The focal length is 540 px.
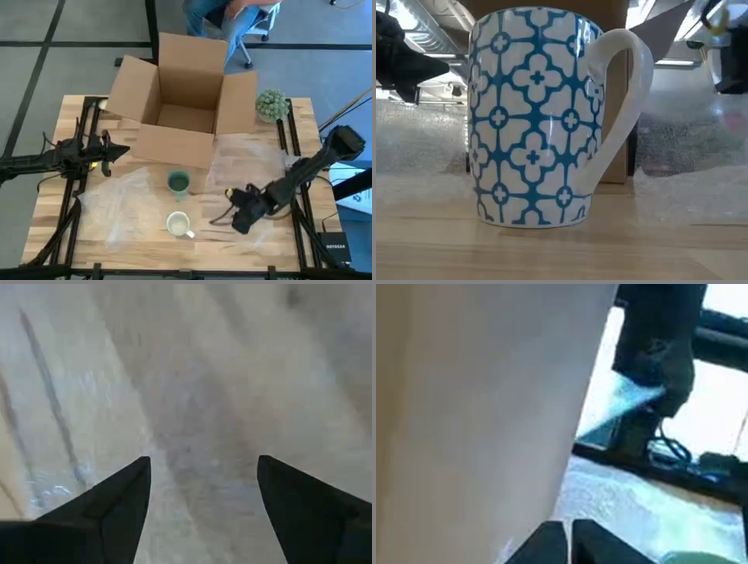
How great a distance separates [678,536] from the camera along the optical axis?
526mm

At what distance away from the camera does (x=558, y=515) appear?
50.2 cm

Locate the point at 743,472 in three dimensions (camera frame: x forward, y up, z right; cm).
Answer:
(51.7, -4.6, 17.0)

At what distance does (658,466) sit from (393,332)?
0.563m

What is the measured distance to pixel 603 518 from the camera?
20.48 inches

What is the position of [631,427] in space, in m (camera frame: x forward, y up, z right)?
(0.690, -0.005, 0.086)

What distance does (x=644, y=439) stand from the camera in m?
0.686

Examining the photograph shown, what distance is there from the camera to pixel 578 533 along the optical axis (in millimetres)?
99

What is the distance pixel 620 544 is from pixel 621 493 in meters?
0.503

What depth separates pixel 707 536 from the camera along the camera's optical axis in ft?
1.784

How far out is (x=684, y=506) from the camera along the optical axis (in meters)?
0.599

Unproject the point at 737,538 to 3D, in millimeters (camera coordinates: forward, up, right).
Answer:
(557, -118, 178)

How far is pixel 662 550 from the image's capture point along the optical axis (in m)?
0.492

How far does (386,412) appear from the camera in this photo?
148mm
